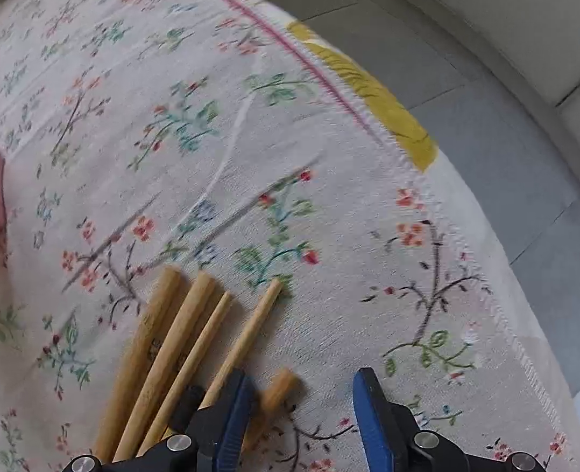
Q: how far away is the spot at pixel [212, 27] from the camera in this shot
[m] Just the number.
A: 0.170
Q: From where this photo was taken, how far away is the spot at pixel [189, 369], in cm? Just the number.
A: 11.8
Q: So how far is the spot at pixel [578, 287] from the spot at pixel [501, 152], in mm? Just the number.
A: 282
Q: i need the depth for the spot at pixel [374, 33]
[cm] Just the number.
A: 56.8
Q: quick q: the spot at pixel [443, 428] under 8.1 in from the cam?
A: yes
